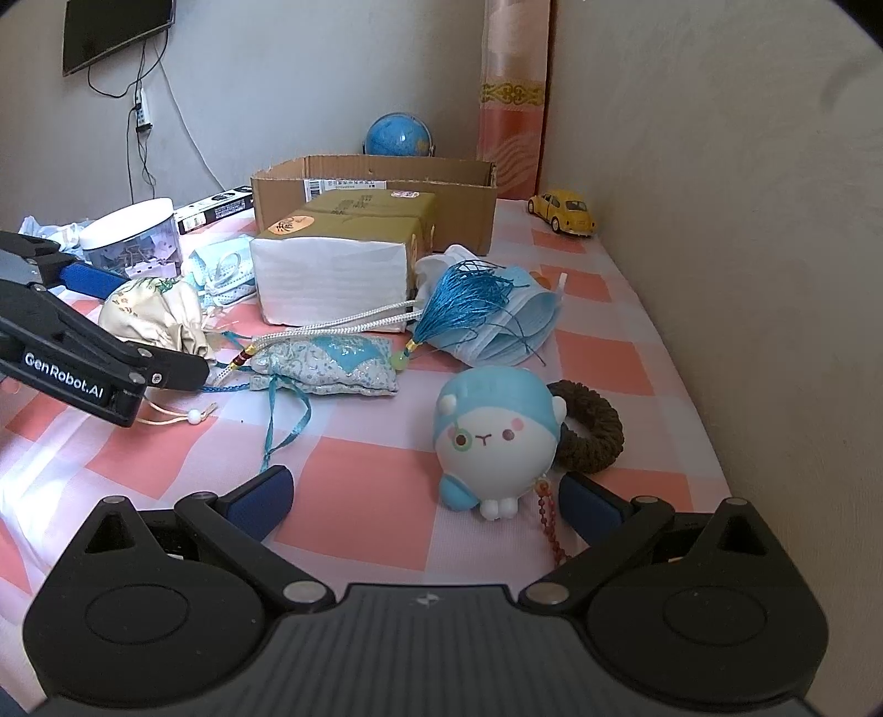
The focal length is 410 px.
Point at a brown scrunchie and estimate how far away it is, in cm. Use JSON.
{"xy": [593, 454], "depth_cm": 15.6}
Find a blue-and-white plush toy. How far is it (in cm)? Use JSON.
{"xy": [498, 417], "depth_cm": 13.0}
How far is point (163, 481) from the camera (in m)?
0.15
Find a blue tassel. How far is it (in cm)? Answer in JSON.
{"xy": [467, 294], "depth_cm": 20.4}
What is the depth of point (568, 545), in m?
0.13
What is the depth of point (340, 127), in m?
1.18
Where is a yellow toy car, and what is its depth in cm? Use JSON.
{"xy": [568, 215], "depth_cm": 41.9}
